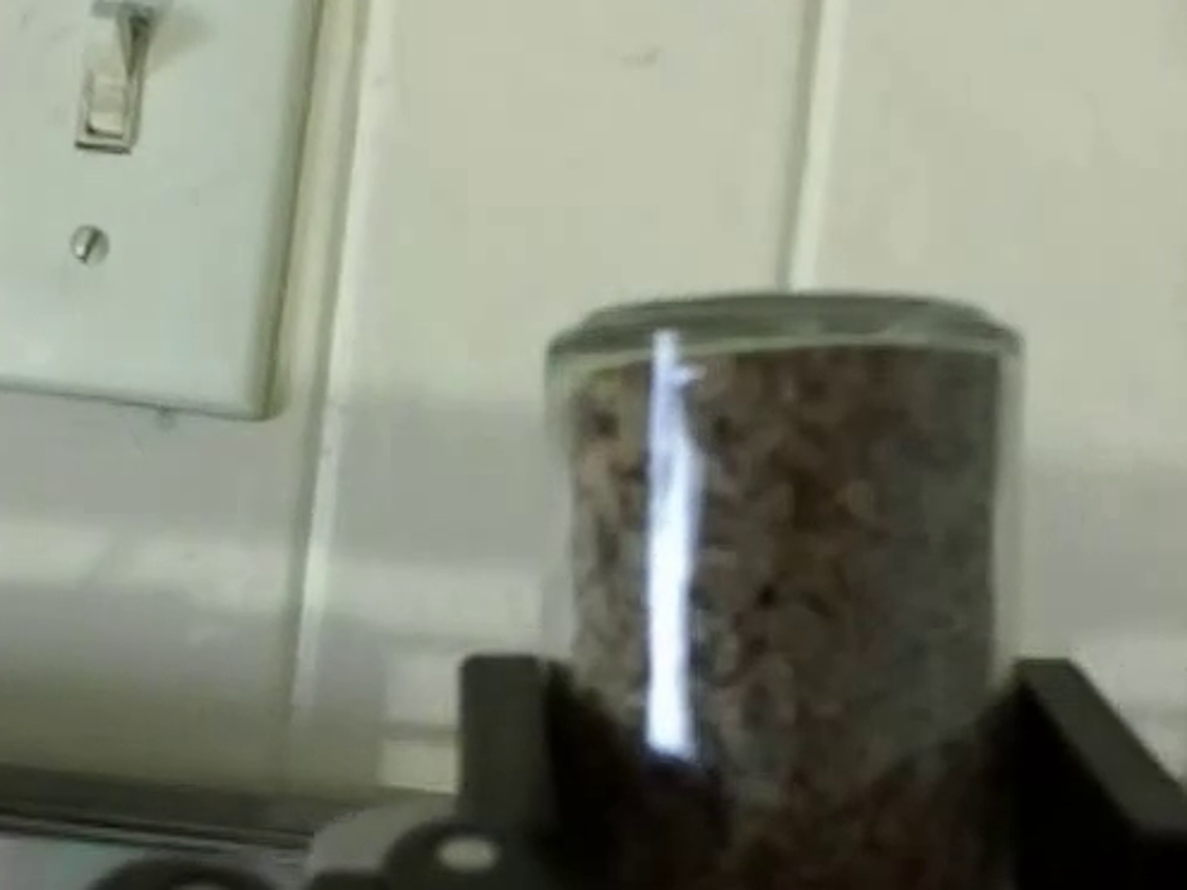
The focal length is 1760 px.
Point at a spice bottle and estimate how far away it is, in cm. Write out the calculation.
Location: (785, 423)
Opposite edges: (562, 715), (993, 724)
Size in the image = √((993 - 562)² + (724 - 715)²) = 431 px
Physical size ≈ 3.7 cm
Depth = focal length · physical size / size in the image = 1760 · 3.7 / 431 = 15.1 cm
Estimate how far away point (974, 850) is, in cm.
15.3
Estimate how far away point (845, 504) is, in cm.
14.6
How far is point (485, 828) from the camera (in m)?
0.128
